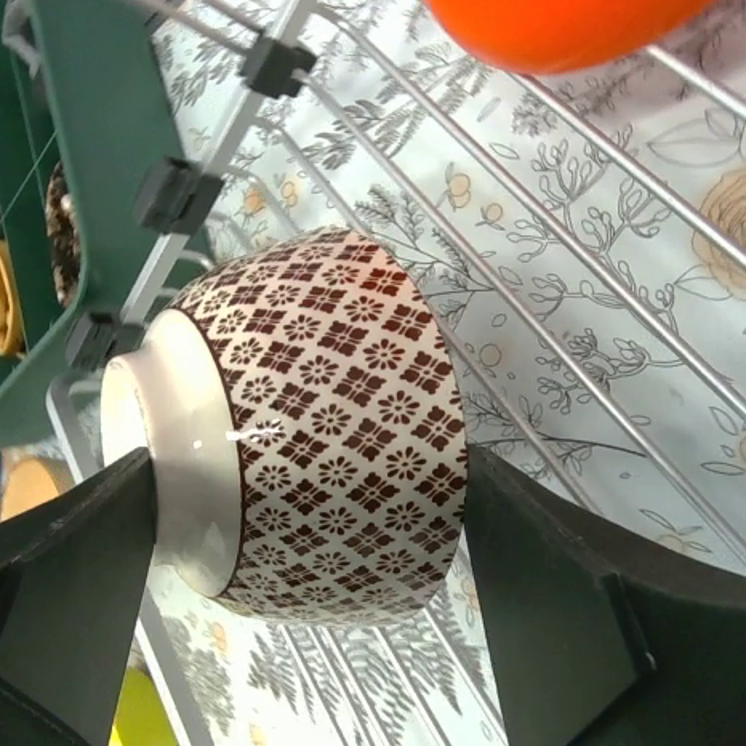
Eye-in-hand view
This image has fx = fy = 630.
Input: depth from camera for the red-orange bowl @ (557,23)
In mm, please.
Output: 160mm
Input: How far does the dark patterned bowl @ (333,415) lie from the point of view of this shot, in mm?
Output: 134mm
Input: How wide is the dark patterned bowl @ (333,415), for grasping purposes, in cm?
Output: 7cm
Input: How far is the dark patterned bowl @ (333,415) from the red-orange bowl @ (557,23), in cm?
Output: 12cm
